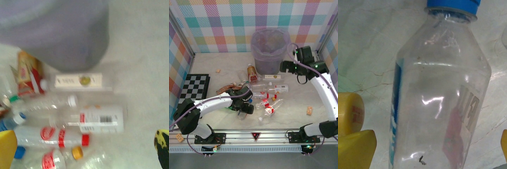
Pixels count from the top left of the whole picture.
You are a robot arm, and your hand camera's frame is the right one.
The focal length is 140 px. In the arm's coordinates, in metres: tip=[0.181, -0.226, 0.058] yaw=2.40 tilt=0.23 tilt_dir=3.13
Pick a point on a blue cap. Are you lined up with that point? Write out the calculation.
Blue cap: at (453, 5)
Spot straight below the gripper: (430, 108)
Gap right in the picture ≈ 0.008 m
Gap up in the picture ≈ 0.078 m
Picture right, in the arm's axes = (cos(yaw), sin(yaw)) = (cos(2.40), sin(2.40)) = (-0.737, 0.675)
Picture up, in the arm's axes = (-sin(yaw), cos(yaw)) = (-0.675, -0.737)
Move = gap right · picture right + gap up · picture up = 0.008 · (-0.737, 0.675) + 0.078 · (-0.675, -0.737) = (-0.059, -0.052) m
Goal = tip + move = (0.181, -0.226) + (-0.059, -0.052) = (0.122, -0.278) m
Distance to move = √((-0.059)² + (-0.052)²) = 0.079 m
Lined up (within 0.02 m)? 0.079 ≥ 0.02, so no
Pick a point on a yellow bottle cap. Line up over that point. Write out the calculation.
Yellow bottle cap: at (344, 114)
Spot straight below the gripper: (430, 108)
Gap right in the picture ≈ -0.054 m
Gap up in the picture ≈ 0.022 m (as if seen from straight overhead; perspective puts the point's pixel below the landing spot)
Picture right, in the arm's axes = (cos(yaw), sin(yaw)) = (cos(2.40), sin(2.40)) = (-0.737, 0.675)
Picture up, in the arm's axes = (-sin(yaw), cos(yaw)) = (-0.675, -0.737)
Move = gap right · picture right + gap up · picture up = -0.054 · (-0.737, 0.675) + 0.022 · (-0.675, -0.737) = (0.025, -0.053) m
Goal = tip + move = (0.181, -0.226) + (0.025, -0.053) = (0.206, -0.279) m
Distance to move = √(0.025² + (-0.053)²) = 0.059 m
Lined up to begin with (within 0.02 m)? 0.059 ≥ 0.02, so no
